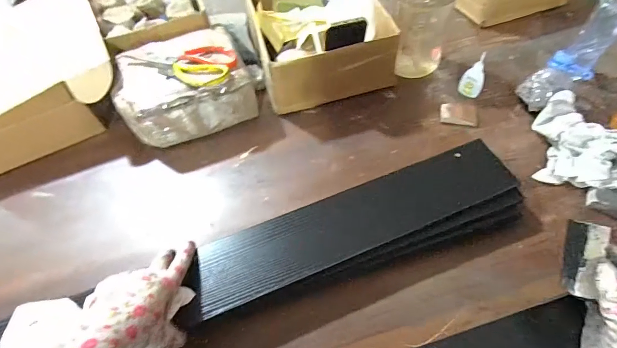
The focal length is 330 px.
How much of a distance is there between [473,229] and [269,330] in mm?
324

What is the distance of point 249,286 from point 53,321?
9.45 inches

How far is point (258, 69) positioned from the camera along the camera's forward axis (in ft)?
2.292

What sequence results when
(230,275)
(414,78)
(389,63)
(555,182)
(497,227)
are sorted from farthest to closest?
1. (414,78)
2. (389,63)
3. (555,182)
4. (497,227)
5. (230,275)

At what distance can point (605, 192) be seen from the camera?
1.622 feet

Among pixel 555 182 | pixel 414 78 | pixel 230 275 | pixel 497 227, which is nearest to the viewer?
pixel 230 275

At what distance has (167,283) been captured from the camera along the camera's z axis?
0.383m

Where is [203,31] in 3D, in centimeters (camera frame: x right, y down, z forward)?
(-20.2, -27.2, 65.8)

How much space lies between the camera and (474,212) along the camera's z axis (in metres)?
0.482

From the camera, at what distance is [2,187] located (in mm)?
624

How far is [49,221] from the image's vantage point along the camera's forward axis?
0.575 meters

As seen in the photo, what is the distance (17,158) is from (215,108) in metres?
0.369

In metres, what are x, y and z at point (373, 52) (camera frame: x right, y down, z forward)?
(0.116, -0.216, 0.601)

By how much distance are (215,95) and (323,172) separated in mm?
228

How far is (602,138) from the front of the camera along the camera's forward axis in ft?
1.726

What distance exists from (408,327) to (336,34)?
46.1cm

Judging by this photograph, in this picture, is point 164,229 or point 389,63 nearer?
point 164,229

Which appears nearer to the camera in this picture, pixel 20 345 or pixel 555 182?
pixel 20 345

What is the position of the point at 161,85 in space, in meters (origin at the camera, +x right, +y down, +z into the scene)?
(-0.251, -0.150, 0.586)

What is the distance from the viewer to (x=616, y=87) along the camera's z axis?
64.9 cm

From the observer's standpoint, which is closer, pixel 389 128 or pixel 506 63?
pixel 389 128

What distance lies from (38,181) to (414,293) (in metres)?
0.712

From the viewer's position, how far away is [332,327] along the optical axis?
17.71 inches
